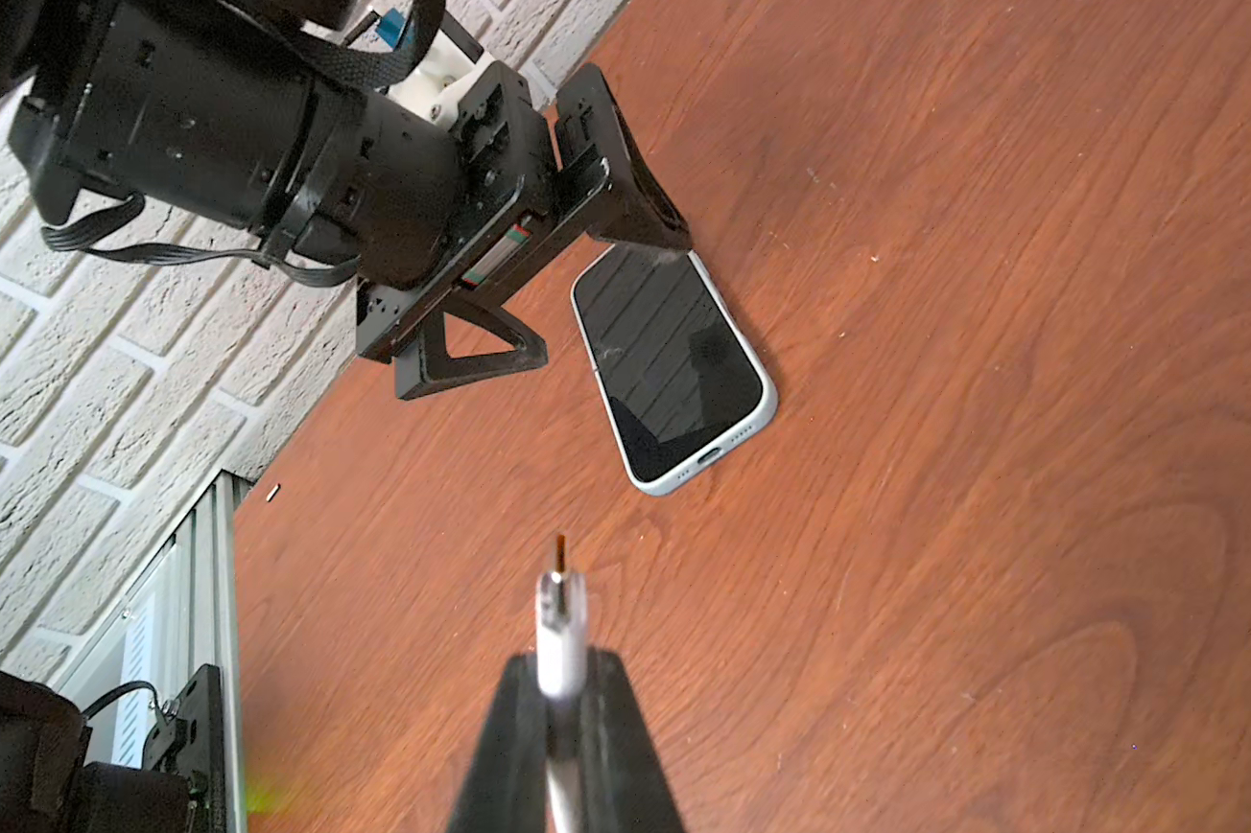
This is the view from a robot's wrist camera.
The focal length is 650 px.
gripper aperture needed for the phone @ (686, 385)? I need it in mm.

74 mm

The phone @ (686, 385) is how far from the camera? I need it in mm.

301 mm

